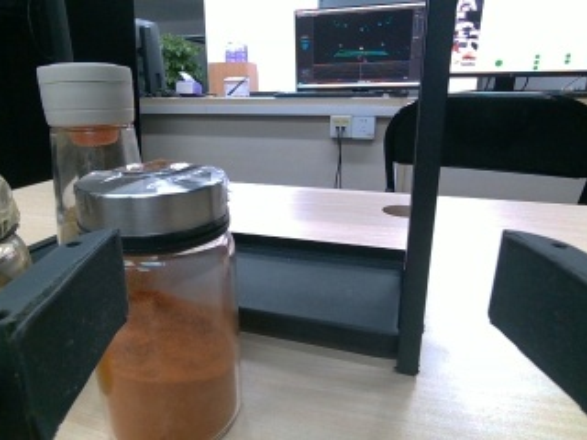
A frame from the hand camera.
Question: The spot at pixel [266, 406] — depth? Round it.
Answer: Somewhere near 0.21m.

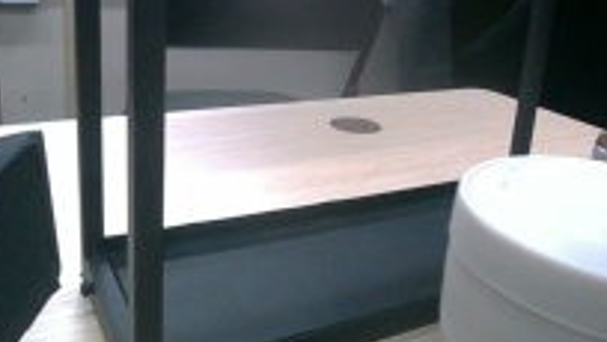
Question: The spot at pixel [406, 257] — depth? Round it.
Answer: Somewhere near 0.40m.

